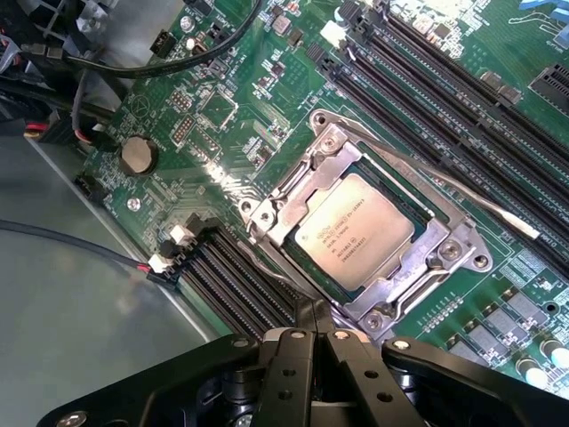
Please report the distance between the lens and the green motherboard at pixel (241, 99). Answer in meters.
0.175
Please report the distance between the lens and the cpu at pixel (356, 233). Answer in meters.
0.155
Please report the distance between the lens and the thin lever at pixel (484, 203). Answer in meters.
0.143
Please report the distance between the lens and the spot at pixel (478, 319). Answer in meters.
0.149
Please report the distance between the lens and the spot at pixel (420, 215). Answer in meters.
0.149
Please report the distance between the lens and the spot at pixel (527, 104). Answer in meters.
0.138
